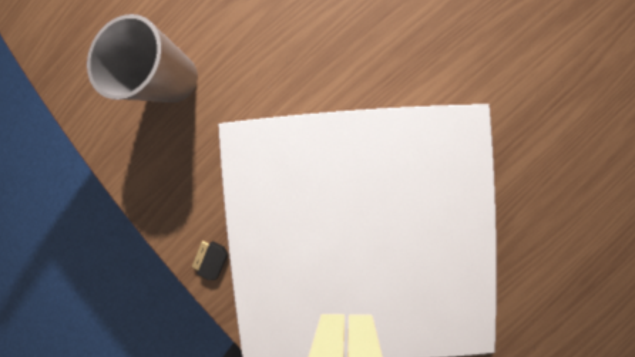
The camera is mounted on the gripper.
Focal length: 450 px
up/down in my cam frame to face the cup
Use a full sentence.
In this camera frame, the fingers aim at the cup once they move up.
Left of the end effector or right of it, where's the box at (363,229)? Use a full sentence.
Relative to my fingers, the box is on my right.
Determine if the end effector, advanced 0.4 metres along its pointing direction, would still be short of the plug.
No.
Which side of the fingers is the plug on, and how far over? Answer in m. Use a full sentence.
The horizontal offset in the image from the tool tip to the plug is 0.125 metres to the left.
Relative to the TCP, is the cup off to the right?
No.
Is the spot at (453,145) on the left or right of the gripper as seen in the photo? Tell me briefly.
The spot at (453,145) is positioned to the gripper's right.
